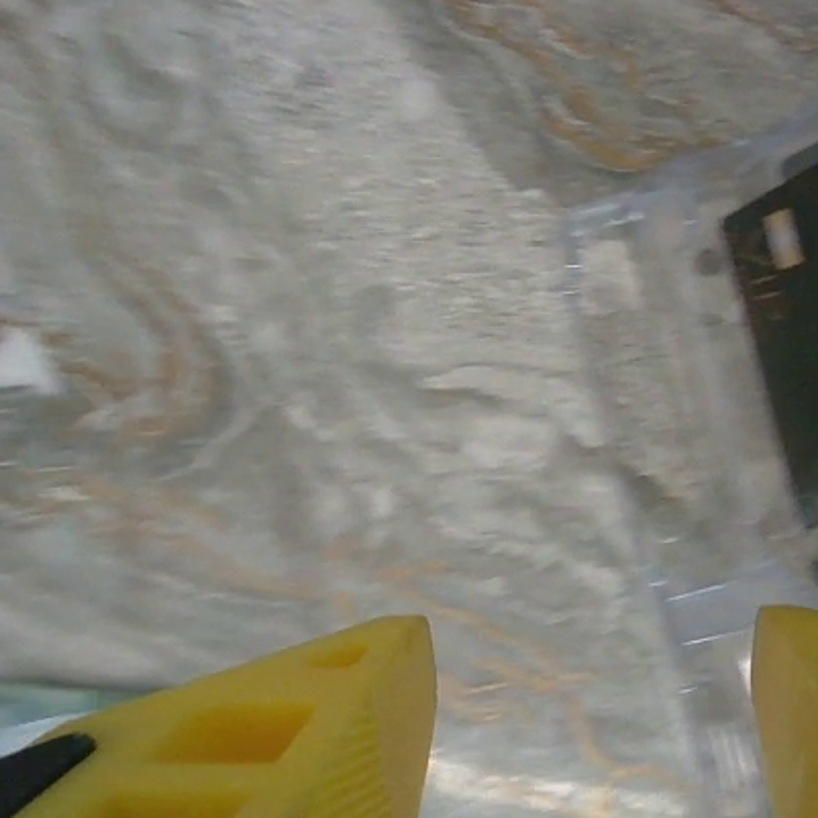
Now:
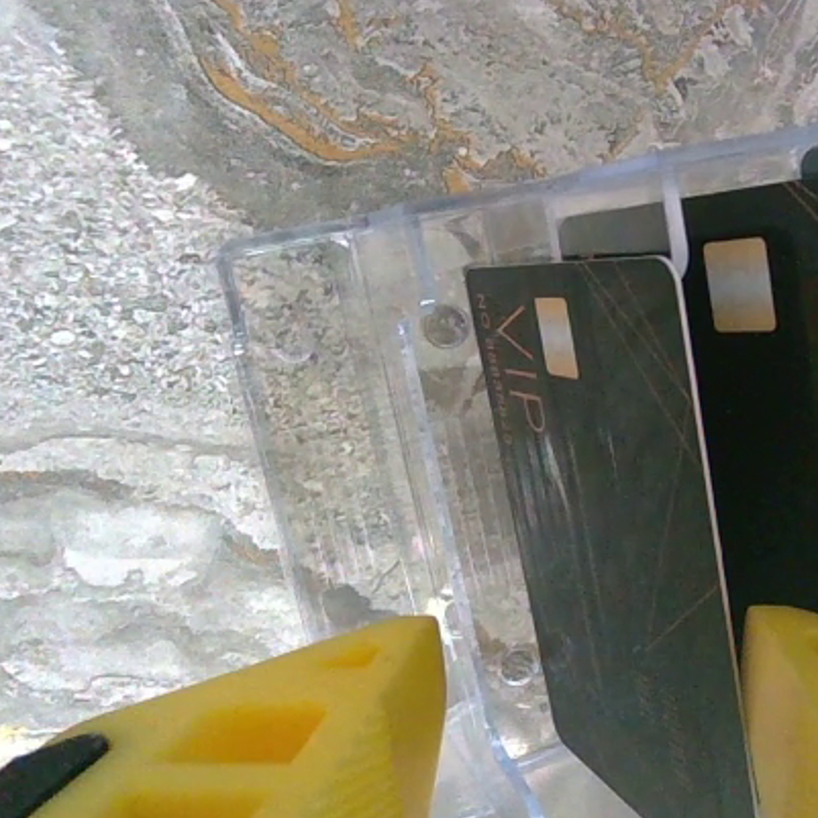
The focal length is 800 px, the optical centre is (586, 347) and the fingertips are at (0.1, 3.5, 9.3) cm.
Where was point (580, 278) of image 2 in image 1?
[794, 190]
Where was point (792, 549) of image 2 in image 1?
out of view
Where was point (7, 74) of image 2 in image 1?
[431, 139]
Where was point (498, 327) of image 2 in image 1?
[743, 252]
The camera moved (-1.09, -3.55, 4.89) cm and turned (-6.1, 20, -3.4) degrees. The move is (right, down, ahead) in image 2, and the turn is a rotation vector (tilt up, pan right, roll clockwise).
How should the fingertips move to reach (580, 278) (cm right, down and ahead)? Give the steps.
In image 1: (794, 190)
Lens distortion: small
With the camera's turn undone = (794, 190) rotated by (6.1, -20, 3.4) degrees = (523, 109)
Disparity in y = 109 - 278 = -169 px
Pixels from centre = 109 - 347 = -238 px
Depth = (focal length * move down - pixels from centre * move ahead) / disparity = (800 * (-3.55) - (-238) * 4.89) / (-169) = (-2840 - (-1163.82)) / (-169) = -1676.18 / (-169) = 9.9 cm
Right of the camera = (x - centre x) * depth / focal length = (580 - 586) * 9.9 / 800 = -0.1 cm
Down from the camera = (y - centre y) * depth / focal length = (278 - 347) * 9.9 / 800 = -0.9 cm
Offset = (right, down, depth) - fingertips = (-0.1, -0.9, 9.9) - (0.1, 3.5, 9.3) = (-0.2, -4.4, 0.6) cm
Between the fingers? no
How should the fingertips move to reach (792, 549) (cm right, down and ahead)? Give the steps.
In image 1: out of view, so can't triangulate
Depth ≈ 9.7 cm
Right of the camera = (x - centre x) * depth / focal length = (792 - 586) * 9.7 / 800 = 2.5 cm
Down from the camera = (y - centre y) * depth / focal length = (549 - 347) * 9.7 / 800 = 2.4 cm
Offset = (right, down, depth) - fingertips = (2.5, 2.4, 9.7) - (0.1, 3.5, 9.3) = (2.4, -1.1, 0.4) cm
Between the fingers? maybe
